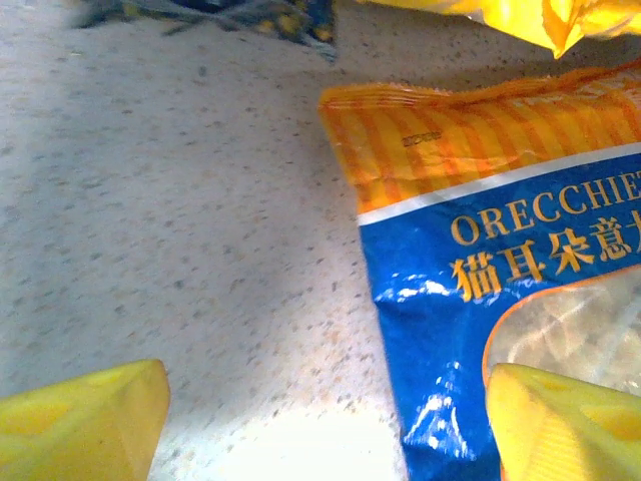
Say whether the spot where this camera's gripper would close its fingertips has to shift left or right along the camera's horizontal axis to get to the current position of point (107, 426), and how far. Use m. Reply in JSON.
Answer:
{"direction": "left", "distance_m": 0.040}

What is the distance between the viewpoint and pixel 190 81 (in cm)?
19.0

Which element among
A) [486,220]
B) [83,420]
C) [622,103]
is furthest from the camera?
[622,103]

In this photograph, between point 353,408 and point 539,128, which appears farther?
point 353,408

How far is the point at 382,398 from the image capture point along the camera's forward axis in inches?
7.45

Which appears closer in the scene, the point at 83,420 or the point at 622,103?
the point at 83,420

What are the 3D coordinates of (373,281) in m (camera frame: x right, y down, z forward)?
(0.024, 0.019, 0.177)

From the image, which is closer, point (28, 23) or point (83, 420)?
point (83, 420)

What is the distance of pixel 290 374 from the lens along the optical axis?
0.18 metres

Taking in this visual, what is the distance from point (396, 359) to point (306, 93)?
0.451 ft

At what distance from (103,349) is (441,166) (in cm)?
16.4

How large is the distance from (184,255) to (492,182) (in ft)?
0.45

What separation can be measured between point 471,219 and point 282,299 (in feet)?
0.30

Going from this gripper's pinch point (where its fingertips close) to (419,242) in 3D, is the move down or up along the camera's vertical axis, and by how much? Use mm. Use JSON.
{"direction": "up", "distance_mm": 33}

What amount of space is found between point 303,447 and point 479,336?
9.6cm

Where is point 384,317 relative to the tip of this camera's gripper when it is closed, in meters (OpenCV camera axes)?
(0.028, 0.001, 0.084)

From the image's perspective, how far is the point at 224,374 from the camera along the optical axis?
0.18 m

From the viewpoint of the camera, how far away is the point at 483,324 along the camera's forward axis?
150 millimetres

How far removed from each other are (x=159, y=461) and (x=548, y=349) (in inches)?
6.85

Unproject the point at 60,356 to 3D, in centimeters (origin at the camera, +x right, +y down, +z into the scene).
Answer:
(-11.3, 5.0, 16.7)

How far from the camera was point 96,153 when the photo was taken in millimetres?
179

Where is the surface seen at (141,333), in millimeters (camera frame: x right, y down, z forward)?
(-80, 42, 174)

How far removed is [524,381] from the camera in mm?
77

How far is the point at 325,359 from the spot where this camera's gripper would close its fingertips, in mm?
96

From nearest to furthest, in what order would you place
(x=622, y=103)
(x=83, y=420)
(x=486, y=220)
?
(x=83, y=420) → (x=486, y=220) → (x=622, y=103)

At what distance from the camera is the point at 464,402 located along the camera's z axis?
0.16 metres

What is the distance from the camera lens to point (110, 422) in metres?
0.07
